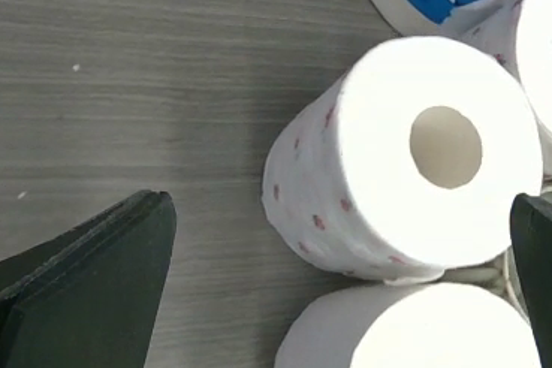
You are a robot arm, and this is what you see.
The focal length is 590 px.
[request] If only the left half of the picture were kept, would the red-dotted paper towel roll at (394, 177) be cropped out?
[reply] yes
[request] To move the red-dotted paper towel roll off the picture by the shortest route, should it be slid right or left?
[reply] right
